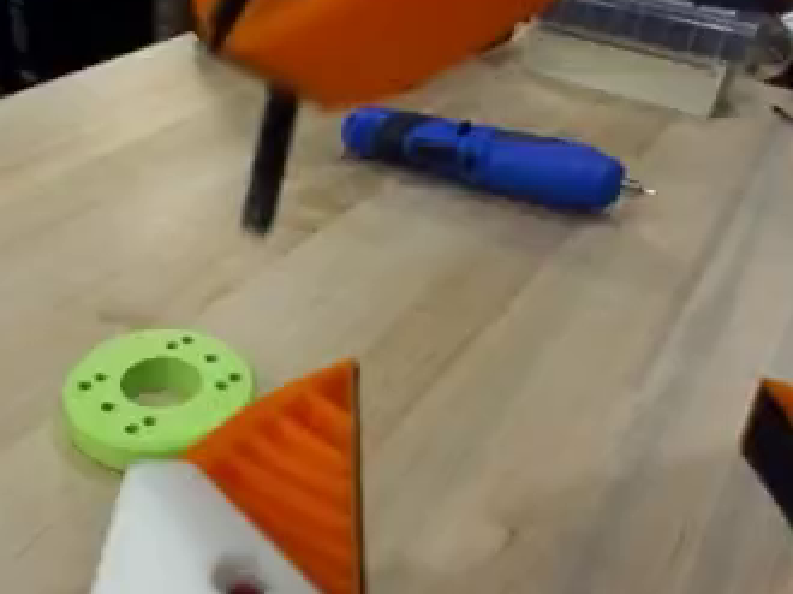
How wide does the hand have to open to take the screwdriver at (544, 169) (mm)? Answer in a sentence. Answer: It's about 42 mm across.
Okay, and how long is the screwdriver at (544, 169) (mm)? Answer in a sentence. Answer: I'd put the screwdriver at (544, 169) at 236 mm.
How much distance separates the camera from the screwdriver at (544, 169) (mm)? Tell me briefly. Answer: Around 605 mm.
